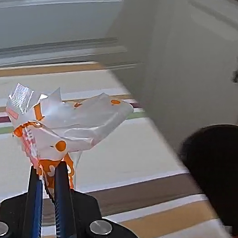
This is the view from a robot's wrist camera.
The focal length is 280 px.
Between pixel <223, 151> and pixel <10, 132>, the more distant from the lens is pixel <223, 151>.
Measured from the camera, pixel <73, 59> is 31 inches away.
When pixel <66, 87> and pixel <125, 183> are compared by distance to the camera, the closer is pixel <125, 183>.
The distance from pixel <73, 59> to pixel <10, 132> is 21 inches.
